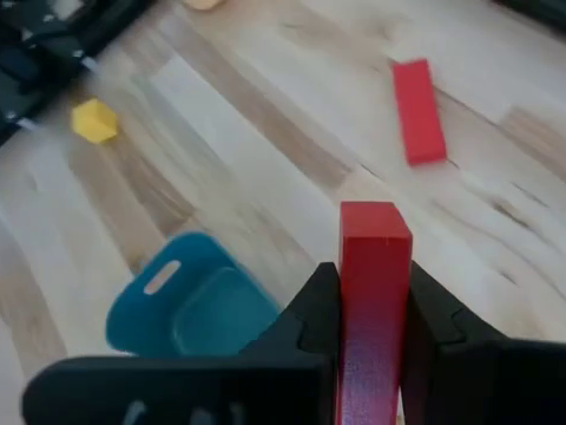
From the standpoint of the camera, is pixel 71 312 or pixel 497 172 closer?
pixel 497 172

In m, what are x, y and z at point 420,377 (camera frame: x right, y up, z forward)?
(0.025, -0.030, 0.066)

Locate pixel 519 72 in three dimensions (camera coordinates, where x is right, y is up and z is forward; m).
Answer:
(0.191, 0.113, 0.291)

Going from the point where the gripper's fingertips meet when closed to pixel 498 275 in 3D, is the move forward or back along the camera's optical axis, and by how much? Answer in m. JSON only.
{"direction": "forward", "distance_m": 0.137}

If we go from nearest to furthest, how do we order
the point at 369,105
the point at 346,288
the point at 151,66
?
the point at 346,288
the point at 369,105
the point at 151,66

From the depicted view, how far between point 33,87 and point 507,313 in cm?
56.2

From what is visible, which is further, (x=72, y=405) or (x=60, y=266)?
(x=60, y=266)

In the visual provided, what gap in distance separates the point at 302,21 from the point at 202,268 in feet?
0.907

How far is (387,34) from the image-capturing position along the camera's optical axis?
356 millimetres

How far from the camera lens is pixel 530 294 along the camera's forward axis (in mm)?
233

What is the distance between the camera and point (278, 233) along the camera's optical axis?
320 millimetres

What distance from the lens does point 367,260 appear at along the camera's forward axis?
8.0cm

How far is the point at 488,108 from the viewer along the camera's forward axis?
29.1cm

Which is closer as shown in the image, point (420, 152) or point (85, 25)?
point (420, 152)

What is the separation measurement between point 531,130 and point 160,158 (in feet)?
1.112

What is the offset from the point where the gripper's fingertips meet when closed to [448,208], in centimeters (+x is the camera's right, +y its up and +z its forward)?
(10.3, 2.2, 16.7)

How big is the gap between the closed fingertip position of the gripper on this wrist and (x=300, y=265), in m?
0.197

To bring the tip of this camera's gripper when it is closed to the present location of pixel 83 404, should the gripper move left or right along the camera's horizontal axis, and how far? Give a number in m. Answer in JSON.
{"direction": "left", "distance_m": 0.039}

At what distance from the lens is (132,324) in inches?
11.39

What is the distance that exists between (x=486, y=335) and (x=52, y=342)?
0.405 meters

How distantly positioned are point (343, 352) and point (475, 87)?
29.4 centimetres

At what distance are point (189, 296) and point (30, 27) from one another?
0.401 meters

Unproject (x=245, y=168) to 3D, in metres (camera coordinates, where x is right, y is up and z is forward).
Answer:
(-0.033, 0.041, 0.359)

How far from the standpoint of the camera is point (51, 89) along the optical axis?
499mm

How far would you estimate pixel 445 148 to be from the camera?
281 millimetres

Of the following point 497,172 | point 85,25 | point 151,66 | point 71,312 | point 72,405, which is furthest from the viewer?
point 85,25

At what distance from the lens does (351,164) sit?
1.046 feet
